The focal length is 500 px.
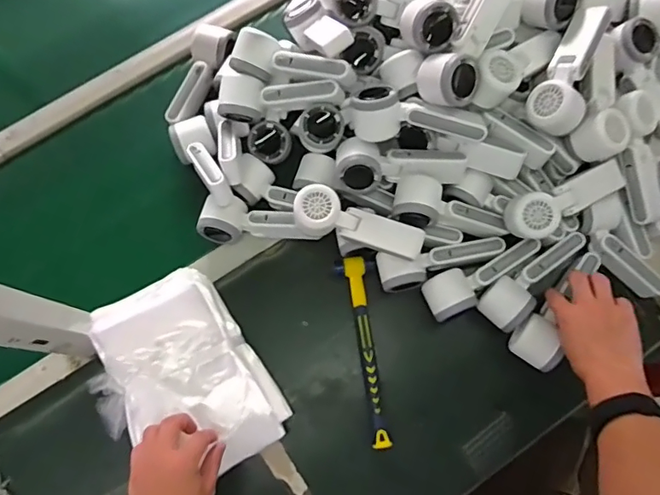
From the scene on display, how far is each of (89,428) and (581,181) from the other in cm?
69.6

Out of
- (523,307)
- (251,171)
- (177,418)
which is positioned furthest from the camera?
(251,171)

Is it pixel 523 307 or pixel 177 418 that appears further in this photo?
pixel 523 307

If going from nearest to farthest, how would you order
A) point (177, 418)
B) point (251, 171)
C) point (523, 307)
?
point (177, 418) < point (523, 307) < point (251, 171)

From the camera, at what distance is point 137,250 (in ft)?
2.362

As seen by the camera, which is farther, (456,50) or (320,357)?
(320,357)

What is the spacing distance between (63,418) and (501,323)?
0.566m

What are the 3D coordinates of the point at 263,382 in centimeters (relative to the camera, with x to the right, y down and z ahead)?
(-8.4, 17.0, 63.2)

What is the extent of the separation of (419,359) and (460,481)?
6.06 inches

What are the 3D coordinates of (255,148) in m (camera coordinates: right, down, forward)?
(-0.104, -0.139, 0.706)

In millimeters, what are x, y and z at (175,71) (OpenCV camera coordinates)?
(-242, -276, 789)

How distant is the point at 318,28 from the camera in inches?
26.89

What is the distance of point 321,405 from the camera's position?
65.0 centimetres

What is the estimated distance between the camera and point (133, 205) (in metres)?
0.733

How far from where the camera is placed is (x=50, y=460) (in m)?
0.629

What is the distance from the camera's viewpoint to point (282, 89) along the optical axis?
0.644 m

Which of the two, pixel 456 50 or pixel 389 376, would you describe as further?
pixel 389 376

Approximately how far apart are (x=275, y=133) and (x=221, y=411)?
1.214 feet

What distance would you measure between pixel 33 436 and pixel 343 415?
38.6cm

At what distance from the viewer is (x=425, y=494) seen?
62.1 centimetres

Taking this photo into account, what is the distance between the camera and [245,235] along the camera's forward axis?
0.707 m

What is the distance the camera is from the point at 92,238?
71.8cm

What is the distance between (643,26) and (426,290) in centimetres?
43.8
